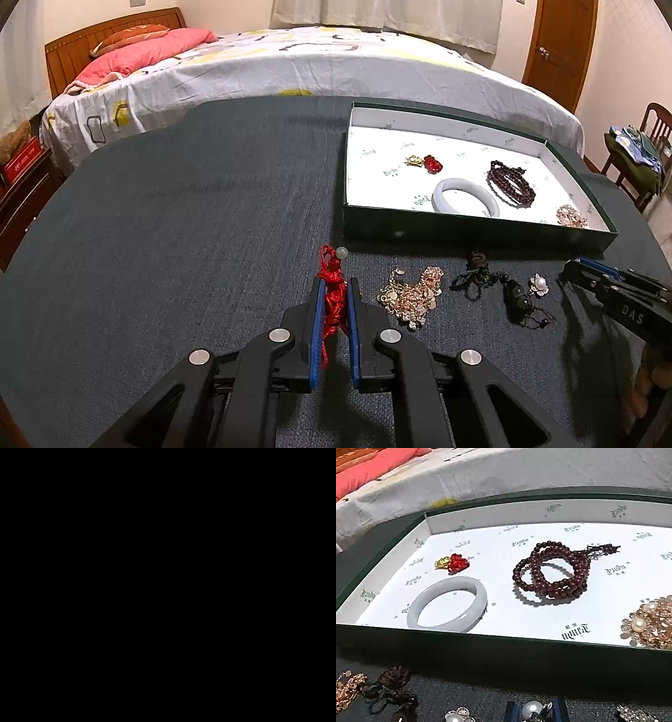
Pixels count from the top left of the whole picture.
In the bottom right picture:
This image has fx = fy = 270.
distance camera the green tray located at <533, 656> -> 5.0in
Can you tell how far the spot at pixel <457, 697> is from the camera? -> 5.8in
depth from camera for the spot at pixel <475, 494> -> 22.1in
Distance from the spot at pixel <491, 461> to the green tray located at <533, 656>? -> 19.8in
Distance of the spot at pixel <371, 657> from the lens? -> 7.8in
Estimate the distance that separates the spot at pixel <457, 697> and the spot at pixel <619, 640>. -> 4.2in
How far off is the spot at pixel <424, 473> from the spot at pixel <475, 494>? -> 6.4in
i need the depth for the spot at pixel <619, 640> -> 5.9in
